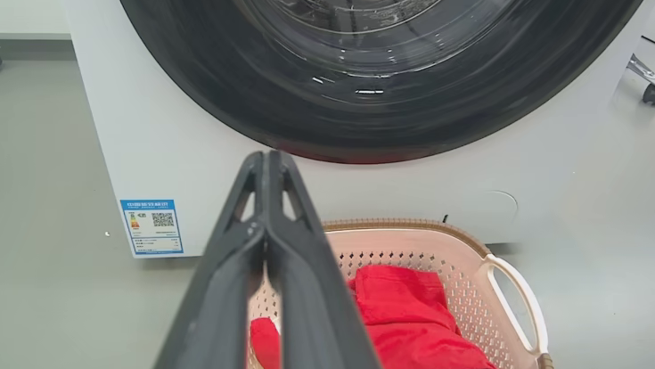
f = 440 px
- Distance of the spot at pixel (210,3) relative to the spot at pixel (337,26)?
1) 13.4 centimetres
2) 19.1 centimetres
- 1)
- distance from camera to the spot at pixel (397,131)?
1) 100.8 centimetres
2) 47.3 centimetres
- 2)
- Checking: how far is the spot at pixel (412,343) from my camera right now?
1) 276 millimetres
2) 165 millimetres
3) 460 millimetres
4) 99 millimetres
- 3)
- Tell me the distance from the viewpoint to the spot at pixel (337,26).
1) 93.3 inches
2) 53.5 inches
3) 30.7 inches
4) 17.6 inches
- 4)
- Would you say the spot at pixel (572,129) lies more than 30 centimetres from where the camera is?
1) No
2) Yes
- 2)
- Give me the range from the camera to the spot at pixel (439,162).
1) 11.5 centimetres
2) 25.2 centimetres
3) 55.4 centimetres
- 3)
